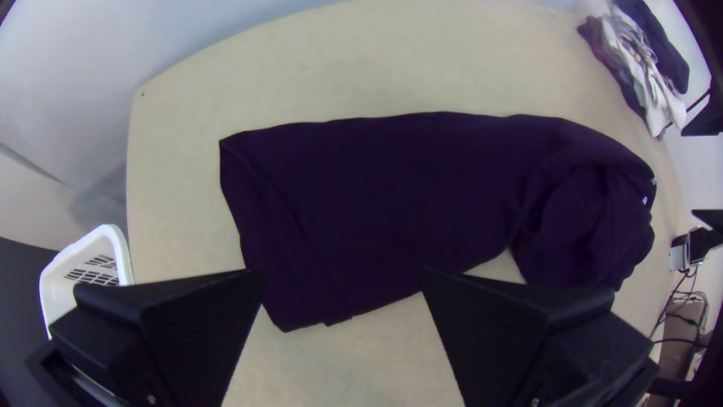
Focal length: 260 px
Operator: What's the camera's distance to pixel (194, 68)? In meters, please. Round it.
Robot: 0.30 m
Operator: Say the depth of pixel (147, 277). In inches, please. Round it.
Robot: 9 in
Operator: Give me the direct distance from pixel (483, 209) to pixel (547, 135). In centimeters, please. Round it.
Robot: 12 cm
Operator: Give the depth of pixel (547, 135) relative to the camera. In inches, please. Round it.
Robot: 8 in
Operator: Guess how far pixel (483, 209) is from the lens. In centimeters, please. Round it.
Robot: 20 cm
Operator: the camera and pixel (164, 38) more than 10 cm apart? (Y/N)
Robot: Y
